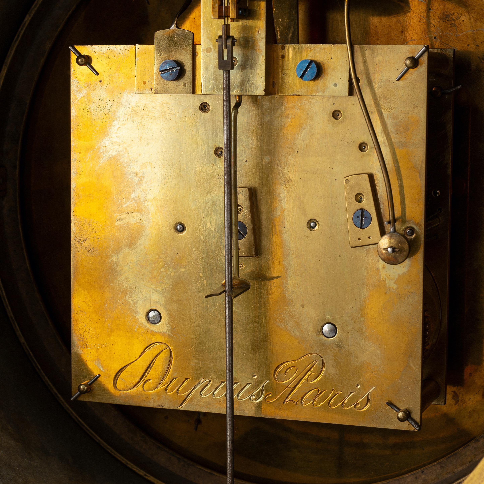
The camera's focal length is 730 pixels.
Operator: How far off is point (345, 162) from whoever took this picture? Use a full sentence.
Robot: The distance between the camera and point (345, 162) comes out to 0.270 meters.
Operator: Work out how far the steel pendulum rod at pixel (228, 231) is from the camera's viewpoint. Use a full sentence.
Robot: In camera coordinates, the steel pendulum rod at pixel (228, 231) has a depth of 0.268 meters.
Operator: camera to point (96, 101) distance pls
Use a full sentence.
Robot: Along the camera's viewing axis, point (96, 101) is 0.285 meters out.
